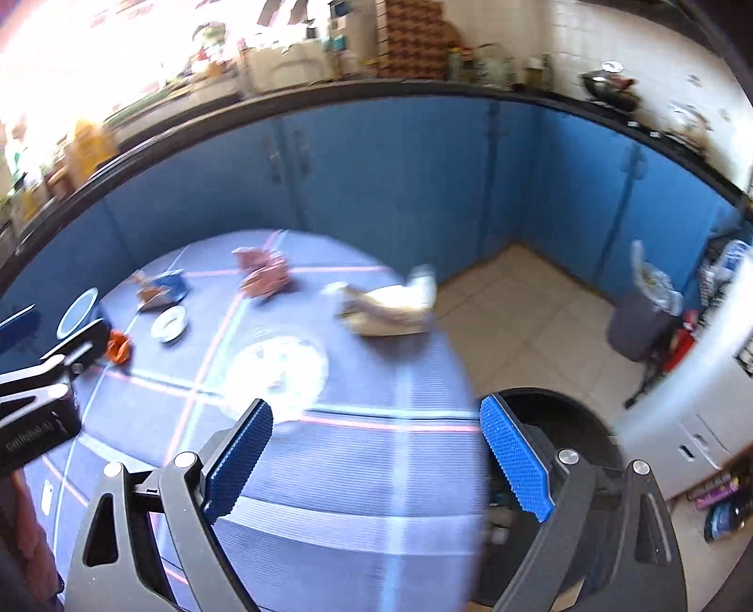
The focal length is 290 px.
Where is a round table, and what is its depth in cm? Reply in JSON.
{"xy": [330, 480], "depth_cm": 15.7}
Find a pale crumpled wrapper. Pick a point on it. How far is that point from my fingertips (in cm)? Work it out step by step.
Where the fingertips would meet: pixel (378, 399), depth ≈ 12.9 cm
Pale crumpled wrapper: pixel (391, 309), depth ≈ 21.0 cm
Ahead = object depth - fingertip depth = 21.0 - 12.9 = 8.1 cm
Right of the fingertips ≈ 1.0 cm
Down from the fingertips ≈ -4.4 cm
Distance = sqrt(ahead^2 + right^2 + down^2) = sqrt(8.1^2 + 1.0^2 + (-4.4)^2) = 9.3 cm
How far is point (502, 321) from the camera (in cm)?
101.7
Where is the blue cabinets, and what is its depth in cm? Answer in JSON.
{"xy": [400, 179], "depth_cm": 70.8}
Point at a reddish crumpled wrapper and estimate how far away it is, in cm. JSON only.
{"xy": [265, 273], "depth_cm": 27.0}
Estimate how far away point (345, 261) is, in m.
0.302
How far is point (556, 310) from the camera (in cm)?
103.4
